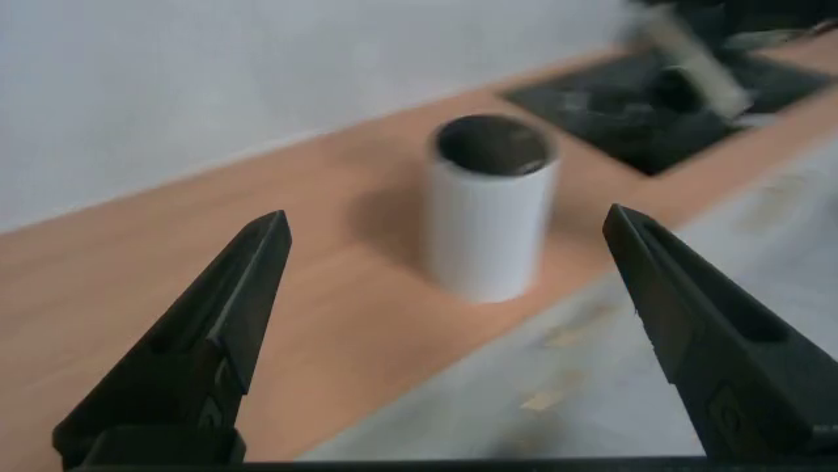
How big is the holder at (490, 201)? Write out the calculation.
Actual size ≈ 23.1 cm
Opposite edges: (482, 301), (497, 114)
Size in pixels = √((497 - 482)² + (301 - 114)²) = 188 px
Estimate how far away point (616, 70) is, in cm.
110.9
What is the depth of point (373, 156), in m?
0.80
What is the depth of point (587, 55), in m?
1.21
